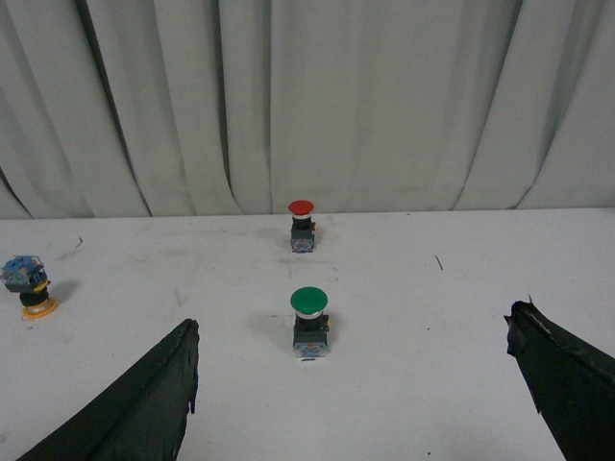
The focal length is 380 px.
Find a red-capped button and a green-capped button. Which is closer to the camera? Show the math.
Red-capped button: at (300, 206), depth ≈ 57.8 cm
Green-capped button: at (308, 300), depth ≈ 39.2 cm
Compare the depths: 39.2 < 57.8
Closer to the camera: green-capped button
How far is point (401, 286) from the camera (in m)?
0.527
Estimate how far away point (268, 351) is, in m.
0.433
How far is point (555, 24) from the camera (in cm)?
51.1
